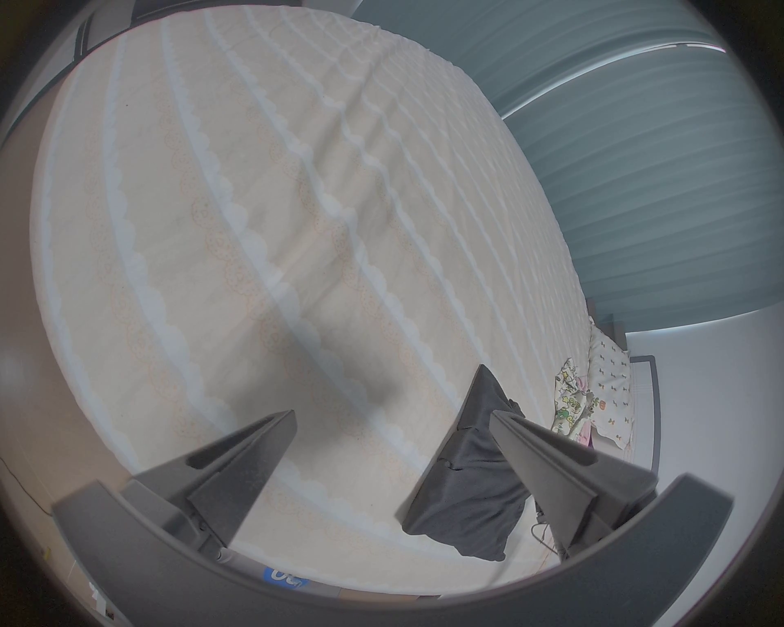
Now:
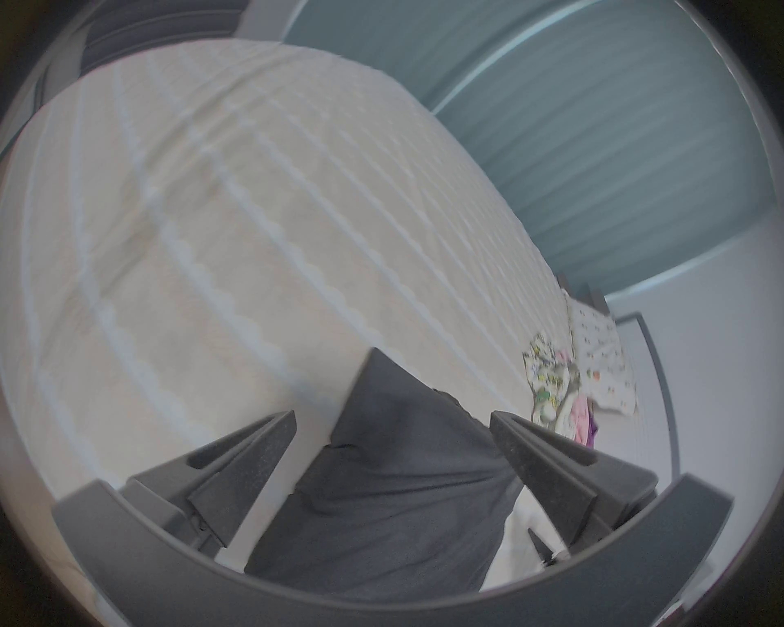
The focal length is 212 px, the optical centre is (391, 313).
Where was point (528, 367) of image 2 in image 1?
[557, 389]
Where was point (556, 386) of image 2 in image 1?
[574, 409]
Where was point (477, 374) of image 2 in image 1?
[529, 391]
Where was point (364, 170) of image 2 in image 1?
[479, 203]
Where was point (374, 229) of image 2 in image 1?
[488, 267]
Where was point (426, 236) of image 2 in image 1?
[514, 273]
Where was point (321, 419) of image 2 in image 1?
[455, 419]
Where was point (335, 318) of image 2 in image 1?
[468, 345]
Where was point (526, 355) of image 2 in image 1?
[557, 379]
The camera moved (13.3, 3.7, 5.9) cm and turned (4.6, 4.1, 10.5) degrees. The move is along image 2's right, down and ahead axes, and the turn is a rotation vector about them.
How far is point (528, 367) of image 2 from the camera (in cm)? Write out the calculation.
Match in image 1: (557, 389)
Lens distortion: too large to triangulate
Depth: about 39.8 cm
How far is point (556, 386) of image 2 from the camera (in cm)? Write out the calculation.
Match in image 1: (574, 409)
Lens distortion: too large to triangulate
Depth: about 37.9 cm
